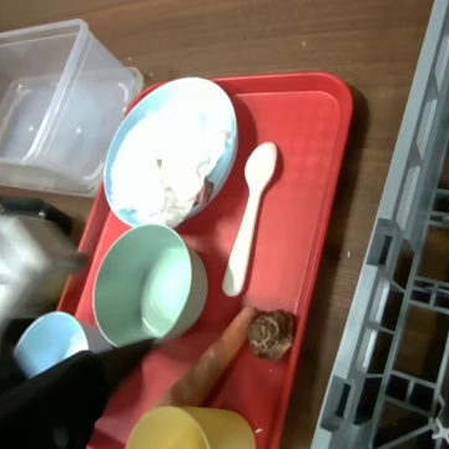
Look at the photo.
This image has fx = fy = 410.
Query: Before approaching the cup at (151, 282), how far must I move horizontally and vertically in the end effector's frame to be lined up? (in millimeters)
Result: 127 millimeters left; 154 millimeters down
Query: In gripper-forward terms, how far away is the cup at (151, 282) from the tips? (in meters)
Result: 0.278 meters
